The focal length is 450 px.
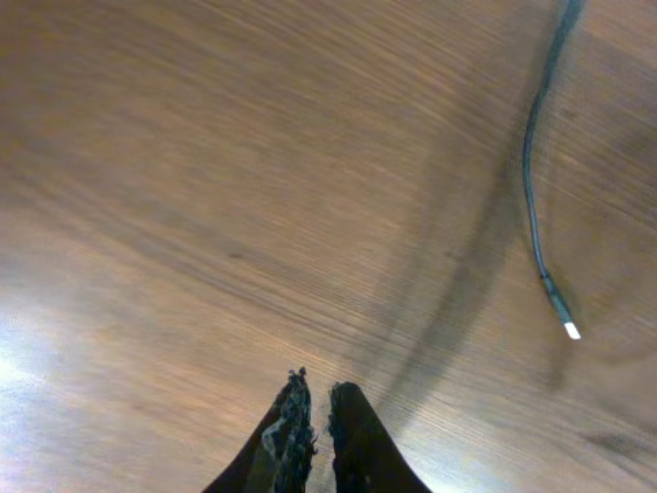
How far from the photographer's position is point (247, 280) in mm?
300

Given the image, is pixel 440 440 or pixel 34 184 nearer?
pixel 34 184

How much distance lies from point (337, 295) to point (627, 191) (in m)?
0.22

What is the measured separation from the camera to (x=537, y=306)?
31.2 cm

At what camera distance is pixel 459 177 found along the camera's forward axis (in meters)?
0.30

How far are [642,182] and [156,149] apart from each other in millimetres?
337

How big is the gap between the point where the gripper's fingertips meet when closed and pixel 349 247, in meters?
0.21

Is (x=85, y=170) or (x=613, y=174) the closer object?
(x=85, y=170)

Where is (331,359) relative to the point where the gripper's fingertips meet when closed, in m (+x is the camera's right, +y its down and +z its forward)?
(0.003, 0.044, 0.211)

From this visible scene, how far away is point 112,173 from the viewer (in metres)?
0.29

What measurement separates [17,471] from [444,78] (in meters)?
0.39

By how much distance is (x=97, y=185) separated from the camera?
291 mm

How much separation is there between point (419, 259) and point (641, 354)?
0.589ft

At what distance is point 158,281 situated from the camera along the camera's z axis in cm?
29.6

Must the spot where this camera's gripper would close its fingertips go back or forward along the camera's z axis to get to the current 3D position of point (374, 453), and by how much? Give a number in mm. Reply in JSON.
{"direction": "back", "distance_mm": 29}

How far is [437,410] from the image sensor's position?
312mm

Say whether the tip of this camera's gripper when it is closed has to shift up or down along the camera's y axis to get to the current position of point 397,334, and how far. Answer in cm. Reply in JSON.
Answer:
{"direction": "down", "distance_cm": 2.7}

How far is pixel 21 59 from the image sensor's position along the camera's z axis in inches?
11.16

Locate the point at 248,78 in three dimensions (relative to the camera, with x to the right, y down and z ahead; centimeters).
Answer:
(-5.3, -11.0, 29.2)

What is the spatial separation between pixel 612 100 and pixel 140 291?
13.78 inches

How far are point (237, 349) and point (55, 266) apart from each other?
5.18 inches

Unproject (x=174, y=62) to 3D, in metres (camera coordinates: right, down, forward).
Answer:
(-0.100, -0.120, 0.289)

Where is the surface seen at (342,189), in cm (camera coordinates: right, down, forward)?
(1.0, -3.8, 30.0)

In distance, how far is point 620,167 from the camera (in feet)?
1.02
